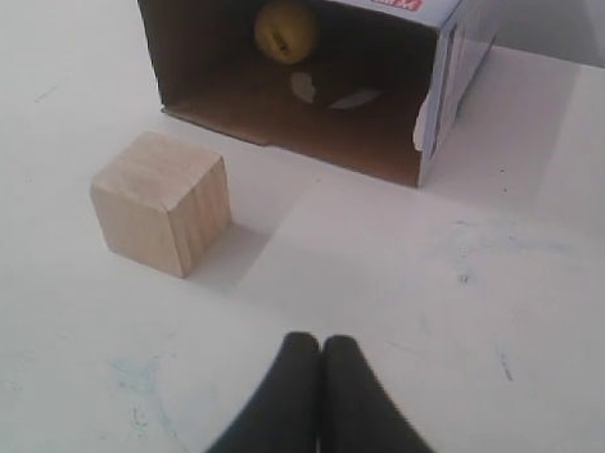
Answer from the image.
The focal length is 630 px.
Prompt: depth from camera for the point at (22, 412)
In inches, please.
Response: Approx. 14.1 in

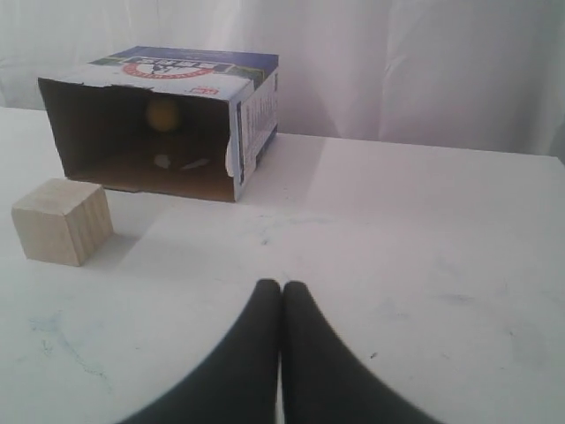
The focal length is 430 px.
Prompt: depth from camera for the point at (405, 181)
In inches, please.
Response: Approx. 23.2 in

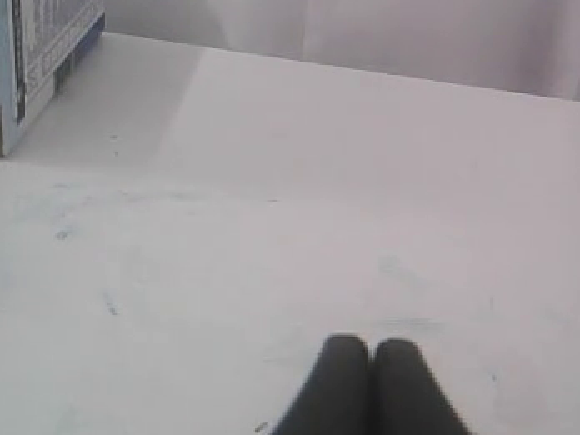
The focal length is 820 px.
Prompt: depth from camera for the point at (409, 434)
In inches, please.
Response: Approx. 3.5 in

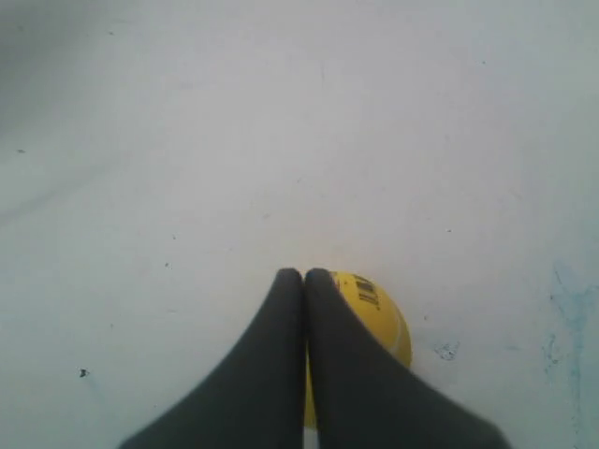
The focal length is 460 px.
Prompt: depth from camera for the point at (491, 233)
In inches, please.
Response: Approx. 8.7 in

